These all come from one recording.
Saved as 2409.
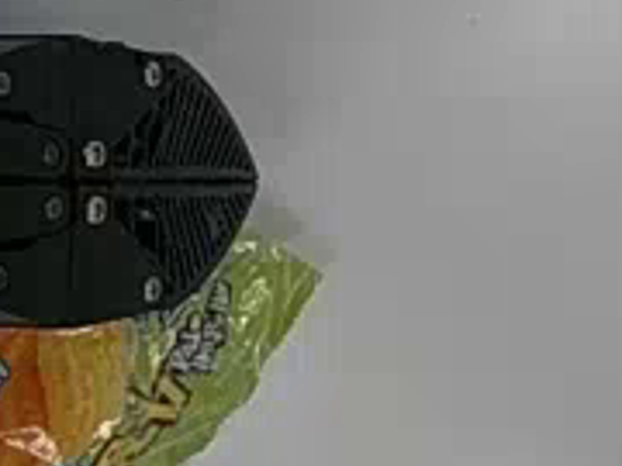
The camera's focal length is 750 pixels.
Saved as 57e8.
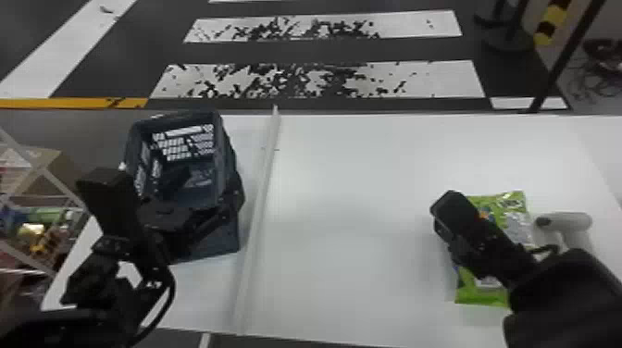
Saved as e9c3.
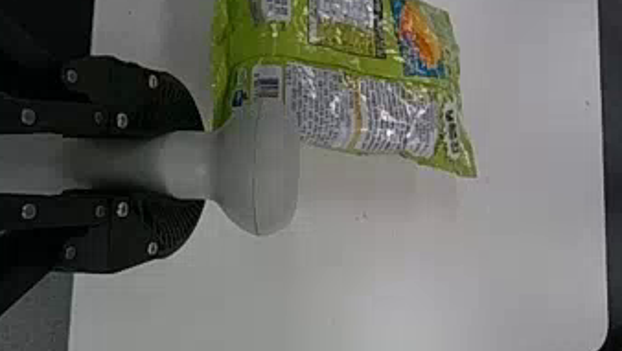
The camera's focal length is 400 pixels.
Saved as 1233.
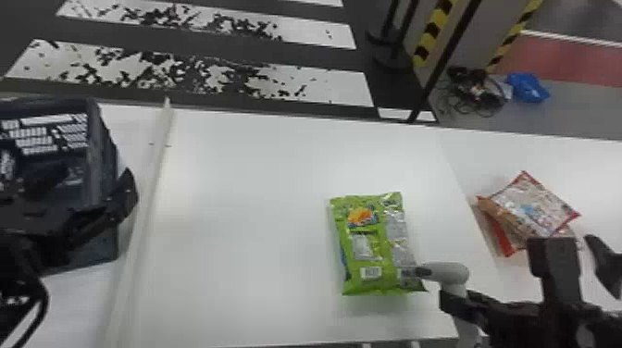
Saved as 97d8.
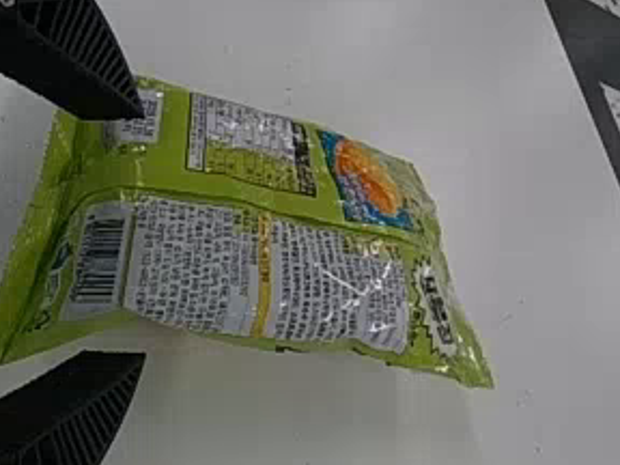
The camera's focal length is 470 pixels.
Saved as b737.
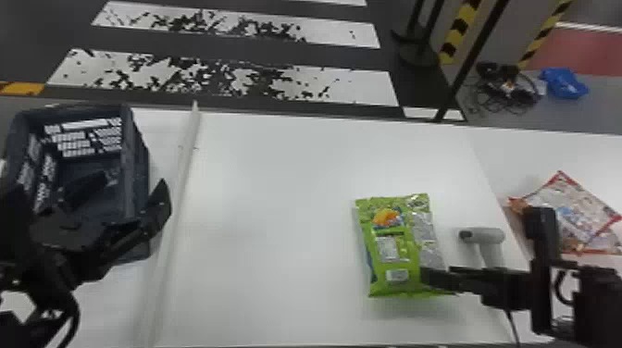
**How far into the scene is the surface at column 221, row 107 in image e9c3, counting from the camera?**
The surface at column 221, row 107 in image e9c3 sits about 269 millimeters away.

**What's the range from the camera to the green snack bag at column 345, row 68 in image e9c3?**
About 281 millimeters from the camera.

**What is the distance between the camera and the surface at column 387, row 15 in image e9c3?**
That's 307 millimeters.

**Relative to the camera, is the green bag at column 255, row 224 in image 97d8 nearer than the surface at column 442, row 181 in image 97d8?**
yes

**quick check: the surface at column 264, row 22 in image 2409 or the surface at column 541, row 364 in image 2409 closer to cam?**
It looks like the surface at column 264, row 22 in image 2409 is nearer.

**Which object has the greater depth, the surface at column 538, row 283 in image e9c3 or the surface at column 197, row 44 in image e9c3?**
The surface at column 538, row 283 in image e9c3 is more distant.

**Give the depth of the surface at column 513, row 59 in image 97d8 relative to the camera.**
Maybe 528 millimeters.

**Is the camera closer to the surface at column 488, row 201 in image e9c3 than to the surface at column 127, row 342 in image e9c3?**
no

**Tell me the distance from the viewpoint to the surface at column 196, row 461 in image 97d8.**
That's 214 millimeters.

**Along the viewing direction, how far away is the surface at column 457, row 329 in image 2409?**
The camera is 315 millimeters from the surface at column 457, row 329 in image 2409.

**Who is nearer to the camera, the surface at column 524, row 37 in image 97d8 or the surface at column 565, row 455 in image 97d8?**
That's the surface at column 565, row 455 in image 97d8.

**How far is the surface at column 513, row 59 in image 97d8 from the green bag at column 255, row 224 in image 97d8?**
That's roughly 452 millimeters.

